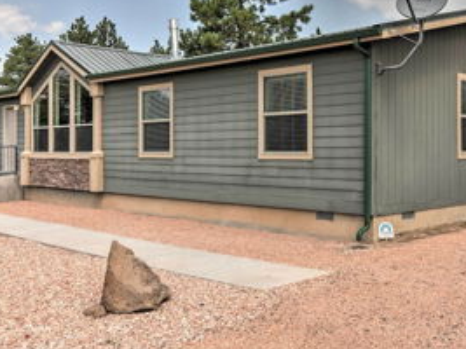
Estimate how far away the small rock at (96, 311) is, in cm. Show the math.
Opposite edges: (82, 313), (105, 308)
Real size ≈ 19.9 cm
Size in pixels = sqrt((105 - 82)^2 + (313 - 308)^2) = 24 px
Focal length ≈ 540 px
Depth = focal length * real size / size in pixels = 540 * 19.9 / 24 = 447.8 cm
